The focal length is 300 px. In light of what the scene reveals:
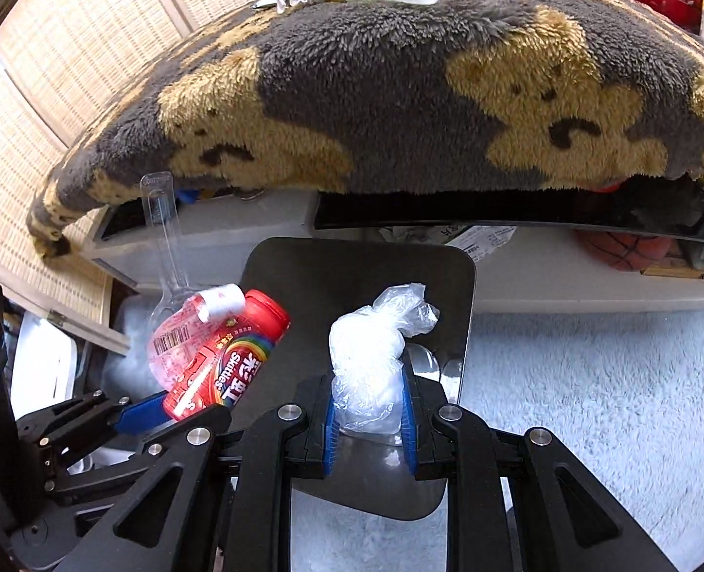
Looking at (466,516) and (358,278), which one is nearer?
(466,516)

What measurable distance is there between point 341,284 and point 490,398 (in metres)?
0.289

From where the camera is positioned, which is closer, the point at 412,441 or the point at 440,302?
the point at 412,441

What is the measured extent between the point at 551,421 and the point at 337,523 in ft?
1.134

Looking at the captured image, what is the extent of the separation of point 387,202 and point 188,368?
210 millimetres

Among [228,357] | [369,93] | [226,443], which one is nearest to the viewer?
[226,443]

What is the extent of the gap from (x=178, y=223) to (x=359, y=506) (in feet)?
1.208

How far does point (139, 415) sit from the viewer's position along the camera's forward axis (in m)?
0.120

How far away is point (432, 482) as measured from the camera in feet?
0.491

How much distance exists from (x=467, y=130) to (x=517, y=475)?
14.5cm

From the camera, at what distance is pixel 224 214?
315mm

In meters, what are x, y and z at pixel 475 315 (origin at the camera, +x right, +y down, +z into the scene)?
(0.184, 0.045, 0.418)

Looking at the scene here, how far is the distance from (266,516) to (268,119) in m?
0.164

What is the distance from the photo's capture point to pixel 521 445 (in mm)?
63

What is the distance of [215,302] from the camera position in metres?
0.146

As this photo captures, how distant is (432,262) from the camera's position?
0.214 metres

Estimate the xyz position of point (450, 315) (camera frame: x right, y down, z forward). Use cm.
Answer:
(6.7, 2.0, 19.5)

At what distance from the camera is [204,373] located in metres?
0.142

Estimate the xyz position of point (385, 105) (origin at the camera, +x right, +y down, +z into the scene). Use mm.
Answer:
(15, -85, 121)

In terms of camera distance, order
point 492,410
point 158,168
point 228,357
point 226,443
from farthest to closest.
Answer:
point 492,410, point 158,168, point 228,357, point 226,443

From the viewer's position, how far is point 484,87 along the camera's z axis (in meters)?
0.100

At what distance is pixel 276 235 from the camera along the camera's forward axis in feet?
0.973

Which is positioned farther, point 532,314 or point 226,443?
point 532,314
